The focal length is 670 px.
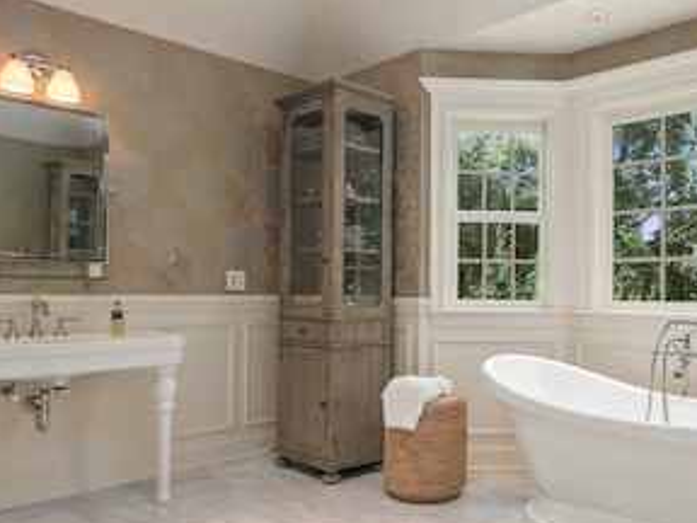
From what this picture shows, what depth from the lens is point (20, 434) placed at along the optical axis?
11.3 ft

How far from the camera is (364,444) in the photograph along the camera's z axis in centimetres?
375

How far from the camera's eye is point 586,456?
2520 mm

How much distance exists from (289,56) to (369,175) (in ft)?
3.31

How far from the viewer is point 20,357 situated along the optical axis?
2.98 metres

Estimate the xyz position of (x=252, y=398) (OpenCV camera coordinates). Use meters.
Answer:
(-0.55, 0.85, 4.23)

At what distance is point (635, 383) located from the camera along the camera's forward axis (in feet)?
11.0

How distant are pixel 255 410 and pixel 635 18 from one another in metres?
3.11

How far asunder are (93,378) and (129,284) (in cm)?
52

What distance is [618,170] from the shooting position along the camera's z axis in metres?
3.71

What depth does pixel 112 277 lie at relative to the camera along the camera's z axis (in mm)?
3734

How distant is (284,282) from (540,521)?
6.71 feet

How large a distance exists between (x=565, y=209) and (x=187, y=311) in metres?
2.24

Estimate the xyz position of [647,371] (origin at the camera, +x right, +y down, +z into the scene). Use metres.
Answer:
(1.60, 0.59, 3.31)

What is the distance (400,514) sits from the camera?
306 centimetres

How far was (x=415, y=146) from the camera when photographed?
3958 mm

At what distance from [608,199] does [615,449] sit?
1.76 metres

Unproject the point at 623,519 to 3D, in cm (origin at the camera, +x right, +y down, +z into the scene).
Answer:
(111, 104, 248)
